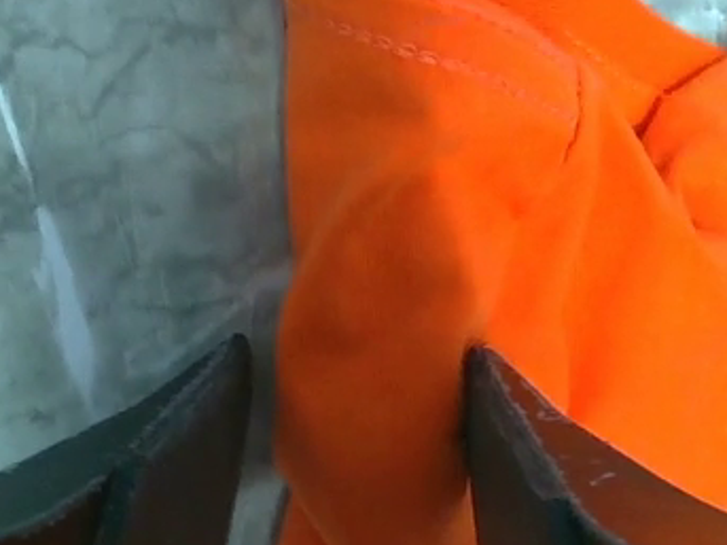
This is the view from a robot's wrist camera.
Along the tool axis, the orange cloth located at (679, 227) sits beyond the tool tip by 36 mm.
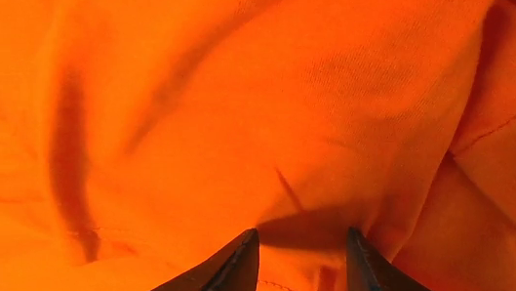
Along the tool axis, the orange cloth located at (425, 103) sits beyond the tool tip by 9 mm.
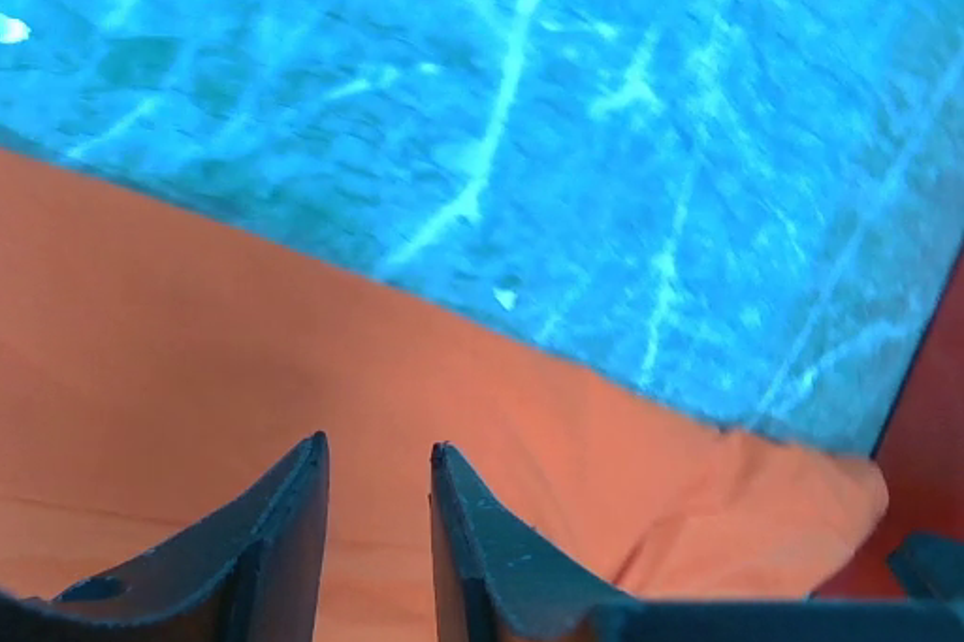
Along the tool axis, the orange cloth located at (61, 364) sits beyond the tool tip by 46 mm.
